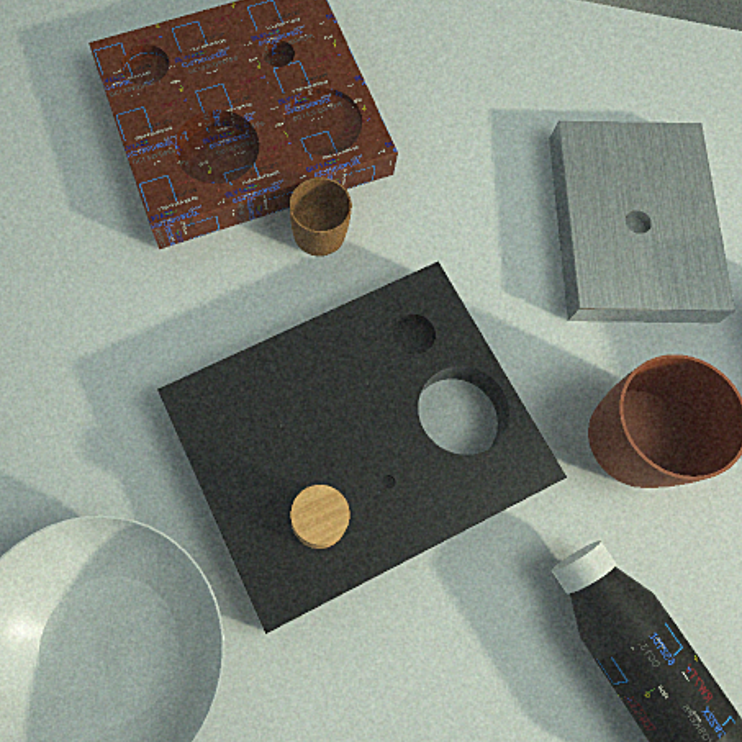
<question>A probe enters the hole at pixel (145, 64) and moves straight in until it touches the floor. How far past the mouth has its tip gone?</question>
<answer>About 0.9 cm.</answer>
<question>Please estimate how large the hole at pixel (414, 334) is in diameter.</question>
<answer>About 2.4 cm.</answer>
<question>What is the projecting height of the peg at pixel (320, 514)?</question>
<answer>About 2.9 cm.</answer>
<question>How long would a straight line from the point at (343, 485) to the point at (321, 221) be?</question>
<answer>About 16.9 cm.</answer>
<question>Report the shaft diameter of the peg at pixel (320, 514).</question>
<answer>About 2.9 cm.</answer>
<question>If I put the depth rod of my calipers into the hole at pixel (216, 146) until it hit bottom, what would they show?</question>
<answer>About 1.7 cm.</answer>
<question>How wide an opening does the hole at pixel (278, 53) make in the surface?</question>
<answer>About 2.1 cm.</answer>
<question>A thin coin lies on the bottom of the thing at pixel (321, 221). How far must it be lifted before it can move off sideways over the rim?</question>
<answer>About 2.9 cm.</answer>
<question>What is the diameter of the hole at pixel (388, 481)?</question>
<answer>About 0.7 cm.</answer>
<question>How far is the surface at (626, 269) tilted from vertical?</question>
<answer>About 90°.</answer>
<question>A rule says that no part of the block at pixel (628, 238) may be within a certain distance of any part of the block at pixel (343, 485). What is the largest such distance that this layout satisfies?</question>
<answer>About 6.2 cm.</answer>
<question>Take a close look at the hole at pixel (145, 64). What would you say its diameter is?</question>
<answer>About 3.1 cm.</answer>
